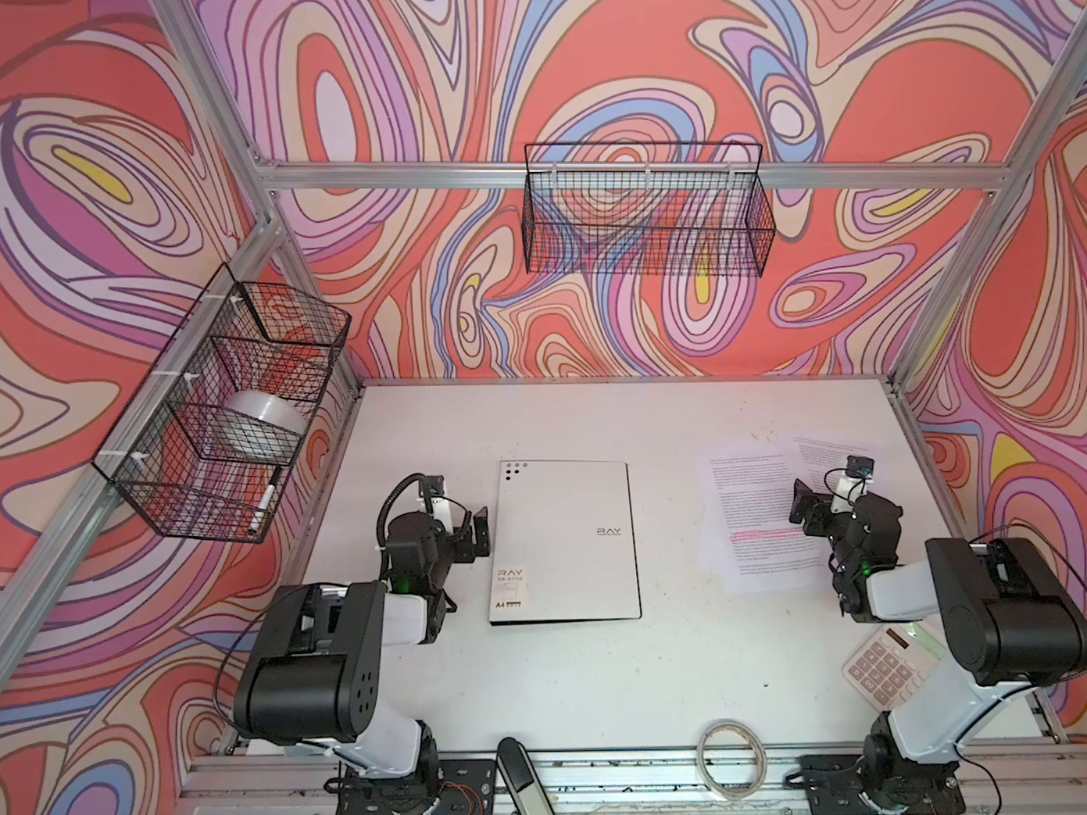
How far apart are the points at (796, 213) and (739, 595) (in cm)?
66.6
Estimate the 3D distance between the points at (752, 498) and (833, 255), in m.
0.48
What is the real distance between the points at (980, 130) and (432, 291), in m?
0.97
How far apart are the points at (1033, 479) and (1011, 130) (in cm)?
54.6
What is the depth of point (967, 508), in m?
1.07
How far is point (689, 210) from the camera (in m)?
1.00
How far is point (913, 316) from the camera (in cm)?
117.3
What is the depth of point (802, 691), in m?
0.83
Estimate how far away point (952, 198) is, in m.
0.99
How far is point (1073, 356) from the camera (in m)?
0.81
